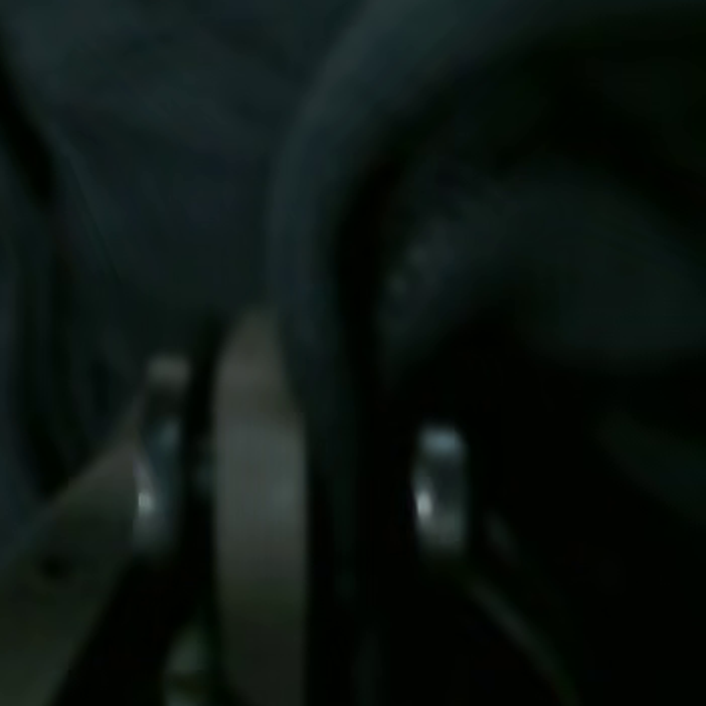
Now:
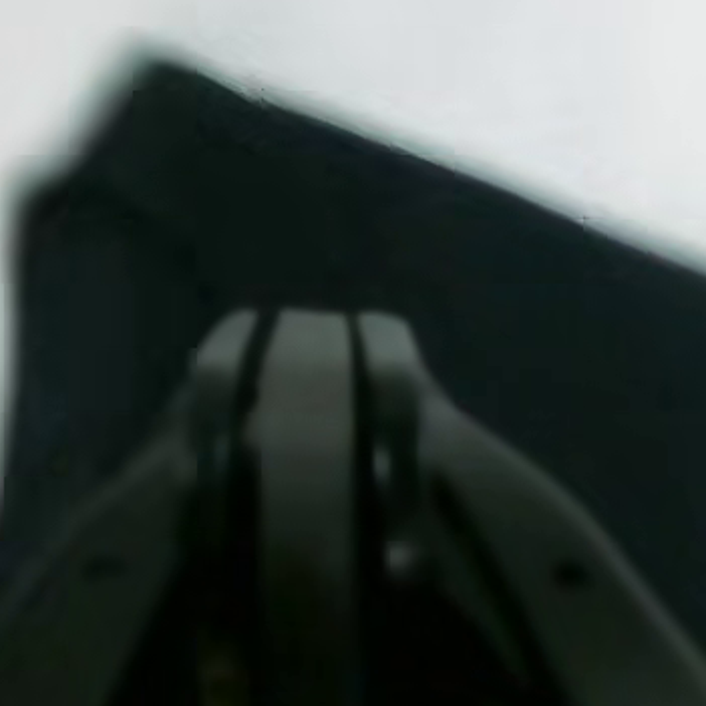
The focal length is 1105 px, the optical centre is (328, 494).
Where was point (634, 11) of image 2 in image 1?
out of view
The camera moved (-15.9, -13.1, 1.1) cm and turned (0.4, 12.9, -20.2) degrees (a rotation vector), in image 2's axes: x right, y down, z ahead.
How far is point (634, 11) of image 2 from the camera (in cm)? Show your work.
In image 1: out of view, so can't triangulate
Depth by eye ~ 21.2 cm
